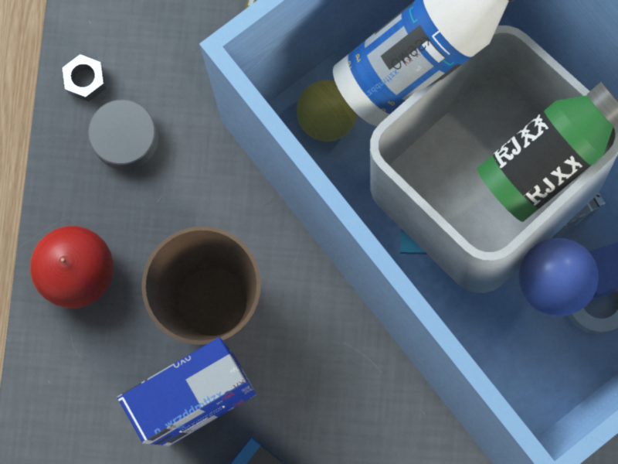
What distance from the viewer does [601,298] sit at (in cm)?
111.6

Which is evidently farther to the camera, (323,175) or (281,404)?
(281,404)

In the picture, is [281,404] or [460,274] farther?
[281,404]

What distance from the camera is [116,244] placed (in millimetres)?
1130

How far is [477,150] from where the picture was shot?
1041mm

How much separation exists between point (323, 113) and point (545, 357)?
10.66 inches

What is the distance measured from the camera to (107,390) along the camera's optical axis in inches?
43.68

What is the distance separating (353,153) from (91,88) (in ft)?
0.745

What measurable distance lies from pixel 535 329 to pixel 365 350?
14.2cm

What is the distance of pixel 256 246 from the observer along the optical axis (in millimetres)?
1128

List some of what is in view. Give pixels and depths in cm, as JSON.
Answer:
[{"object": "cup", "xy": [201, 284], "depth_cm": 111.9}, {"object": "box", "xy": [187, 394], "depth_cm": 93.7}]

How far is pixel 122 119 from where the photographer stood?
1.123 metres

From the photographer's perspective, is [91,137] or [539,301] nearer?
[539,301]

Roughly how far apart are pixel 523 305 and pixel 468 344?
5.6cm

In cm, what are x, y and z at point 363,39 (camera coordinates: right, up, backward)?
(4.7, 16.5, -115.5)

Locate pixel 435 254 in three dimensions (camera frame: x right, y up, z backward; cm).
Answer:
(9.4, -1.6, -100.2)

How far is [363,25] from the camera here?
114.1cm

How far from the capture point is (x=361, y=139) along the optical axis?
114.0 cm
